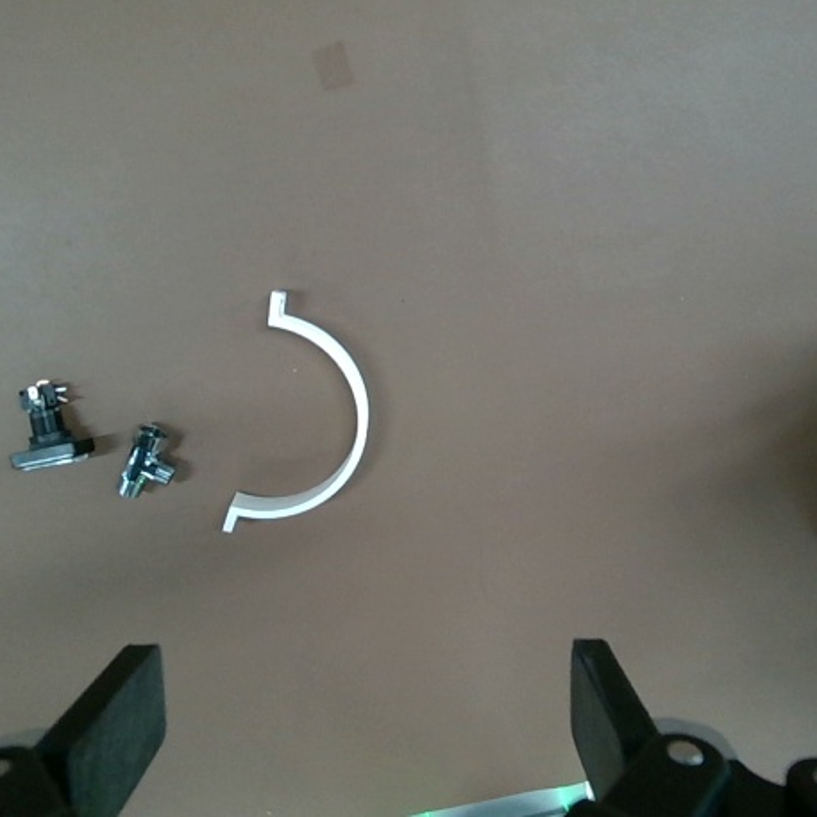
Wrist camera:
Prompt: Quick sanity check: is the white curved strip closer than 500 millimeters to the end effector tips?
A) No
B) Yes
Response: B

